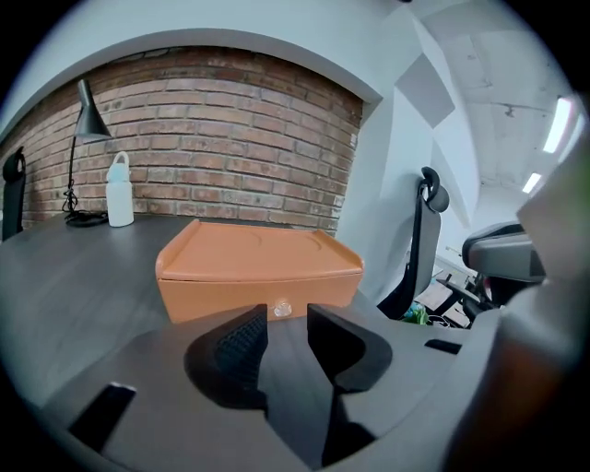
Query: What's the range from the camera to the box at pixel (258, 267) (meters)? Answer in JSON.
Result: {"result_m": 0.150}
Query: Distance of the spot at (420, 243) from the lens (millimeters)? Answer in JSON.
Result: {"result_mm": 417}
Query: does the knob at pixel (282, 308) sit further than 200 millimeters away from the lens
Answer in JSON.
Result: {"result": false}
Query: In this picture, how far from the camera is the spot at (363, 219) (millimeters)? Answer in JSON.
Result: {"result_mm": 574}
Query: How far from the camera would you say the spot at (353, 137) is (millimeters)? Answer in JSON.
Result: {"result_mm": 574}
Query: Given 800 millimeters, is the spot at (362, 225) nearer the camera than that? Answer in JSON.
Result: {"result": true}
